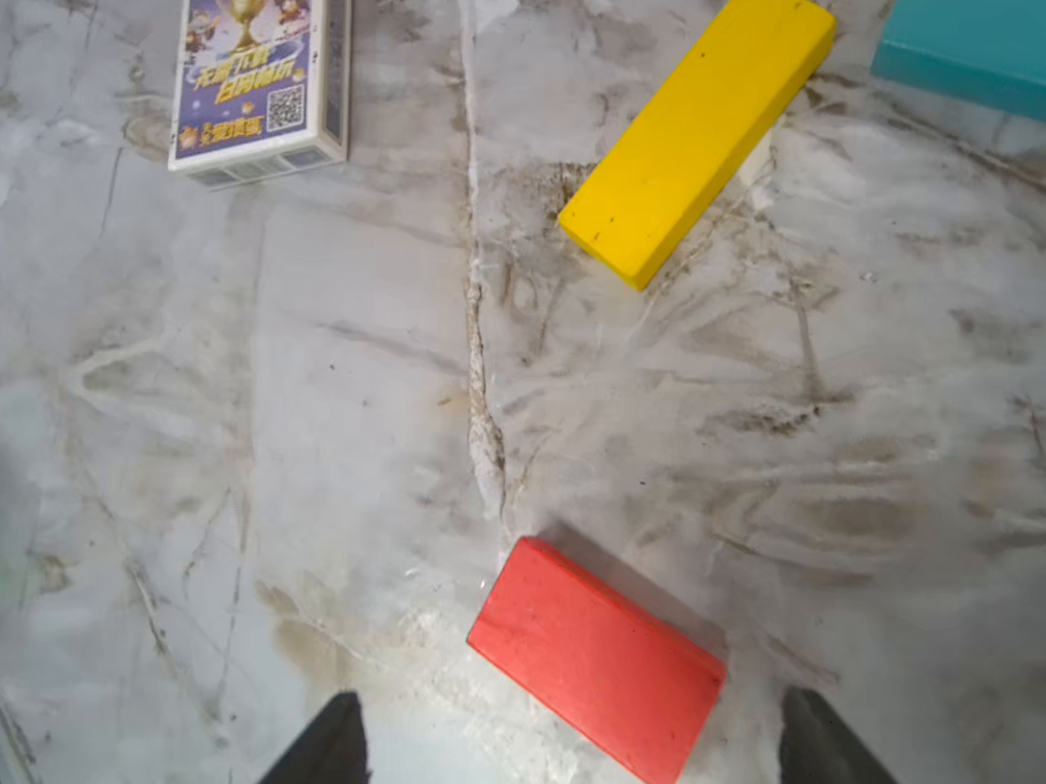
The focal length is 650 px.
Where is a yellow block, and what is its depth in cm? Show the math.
Pixel: (697, 132)
Endpoints: (657, 92), (743, 160)
Size in the image = √((743 - 657)² + (160 - 92)²) = 110 px
Real size ≈ 3.1 cm
Distance = focal length · real size / size in the image = 650 · 3.1 / 110 = 18.3 cm
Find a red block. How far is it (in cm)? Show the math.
Pixel: (597, 663)
Endpoints: (492, 589), (698, 733)
Size in the image = √((698 - 492)² + (733 - 589)²) = 251 px
Real size ≈ 5.9 cm
Distance = focal length · real size / size in the image = 650 · 5.9 / 251 = 15.3 cm
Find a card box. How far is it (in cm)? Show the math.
Pixel: (262, 40)
Endpoints: (179, 41), (349, 48)
Size in the image = √((349 - 179)² + (48 - 41)²) = 170 px
Real size ≈ 6.5 cm
Distance = focal length · real size / size in the image = 650 · 6.5 / 170 = 24.9 cm
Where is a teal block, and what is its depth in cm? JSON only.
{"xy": [1012, 40], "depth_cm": 16.7}
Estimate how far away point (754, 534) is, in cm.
17.1
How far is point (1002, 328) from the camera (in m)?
0.167
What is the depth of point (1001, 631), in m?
0.153
